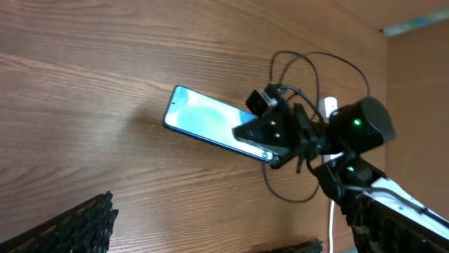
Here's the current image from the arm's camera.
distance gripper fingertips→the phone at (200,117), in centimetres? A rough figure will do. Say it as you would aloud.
Twenty-one centimetres
